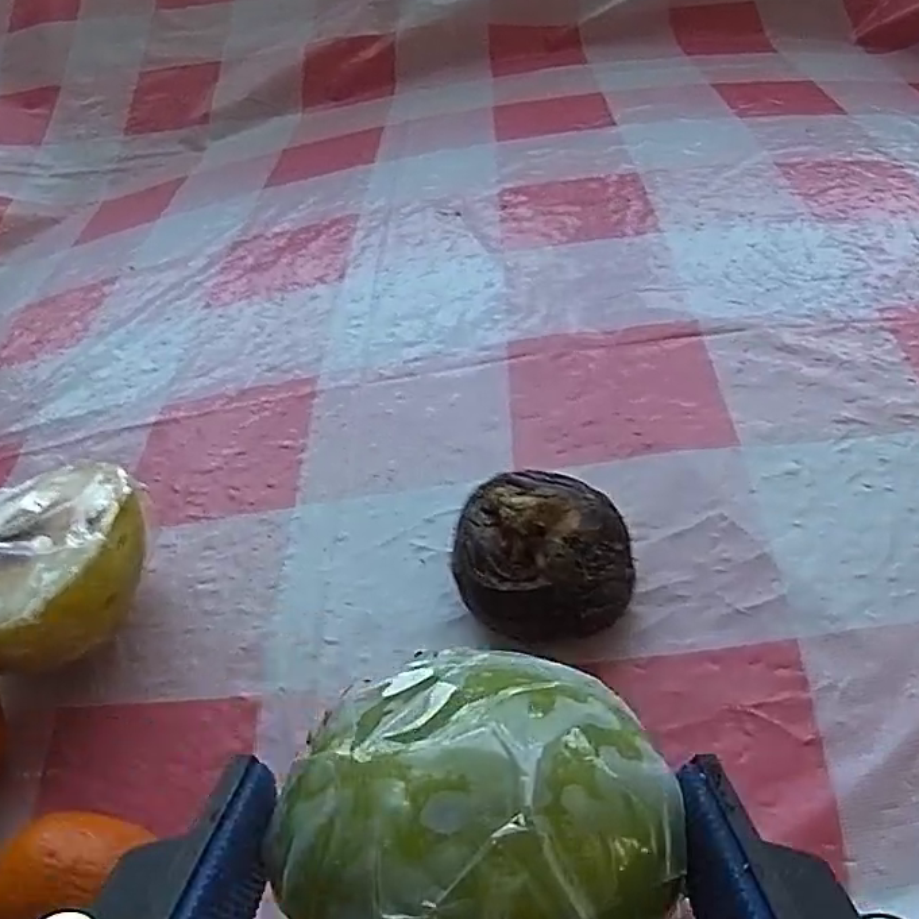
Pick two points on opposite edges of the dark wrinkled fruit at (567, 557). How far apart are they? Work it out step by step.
Actual span ≈ 3.6 cm
Opposite edges: (451, 557), (633, 557)
Apparent span = 633 − 451 = 182 px
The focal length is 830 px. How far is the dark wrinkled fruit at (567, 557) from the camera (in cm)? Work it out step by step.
Depth = focal length × actual span ÷ apparent span = 830 × 3.6 ÷ 182 = 16.4 cm
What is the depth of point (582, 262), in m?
0.260
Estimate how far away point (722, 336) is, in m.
0.223
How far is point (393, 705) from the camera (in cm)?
10.6
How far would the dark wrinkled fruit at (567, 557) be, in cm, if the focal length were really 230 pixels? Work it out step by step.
Depth = focal length × actual span ÷ apparent span = 230 × 3.6 ÷ 182 = 4.5 cm
